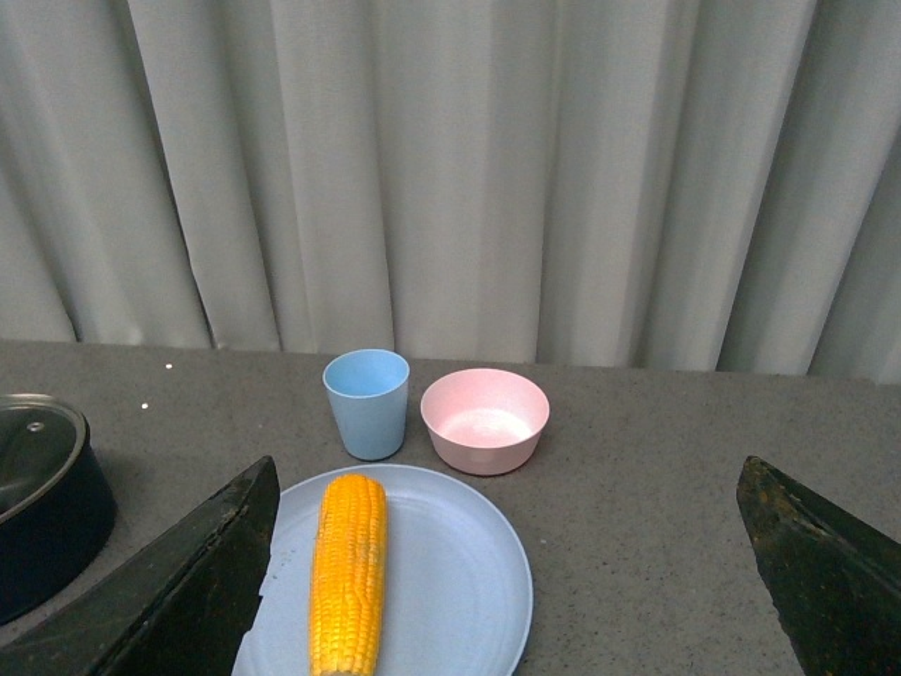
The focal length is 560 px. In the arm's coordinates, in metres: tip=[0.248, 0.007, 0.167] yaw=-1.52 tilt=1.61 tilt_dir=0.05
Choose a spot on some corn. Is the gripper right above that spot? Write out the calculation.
Corn: pixel (352, 538)
Spot straight below the gripper: below the picture
Gap right in the picture: about -0.083 m
Gap up in the picture: about 0.202 m
Picture right, in the arm's axes = (cos(yaw), sin(yaw)) = (cos(-1.52), sin(-1.52)) = (0.051, -0.999)
Picture up, in the arm's axes = (-sin(yaw), cos(yaw)) = (0.999, 0.051)
Move = gap right * picture right + gap up * picture up = -0.083 * (0.051, -0.999) + 0.202 * (0.999, 0.051) = (0.198, 0.093) m
Goal = tip + move = (0.248, 0.007) + (0.198, 0.093) = (0.446, 0.100) m
Distance to move = sqrt(0.198^2 + 0.093^2) = 0.219 m
Lined up (within 0.02 m)? 0.219 >= 0.02, so no
